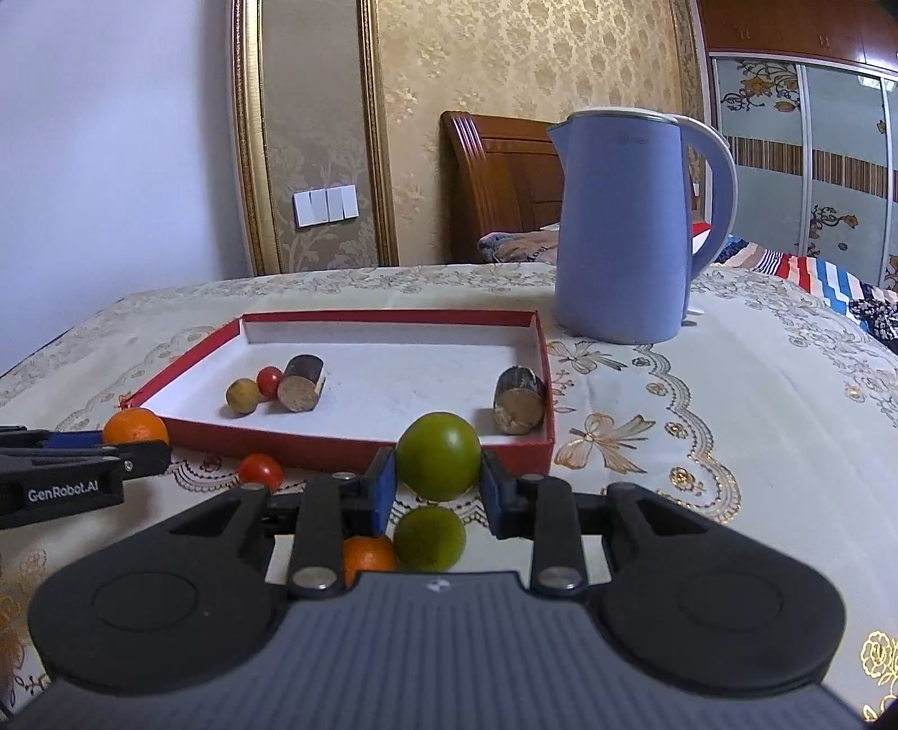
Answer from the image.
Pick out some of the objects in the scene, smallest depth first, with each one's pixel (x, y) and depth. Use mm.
1. red cherry tomato: [262, 469], 229 mm
2. dark cut sugarcane piece: [518, 407], 267 mm
3. dark cut sugarcane piece: [301, 386], 304 mm
4. small yellow-green fruit: [243, 396], 306 mm
5. red cherry tomato: [268, 379], 327 mm
6. white red-rimmed box: [385, 370], 365 mm
7. blue electric kettle: [627, 264], 368 mm
8. white light switch: [303, 214], 1006 mm
9. white light switch: [319, 208], 1026 mm
10. white light switch: [334, 196], 1040 mm
11. white light switch: [349, 201], 1071 mm
12. wooden bed headboard: [508, 176], 1288 mm

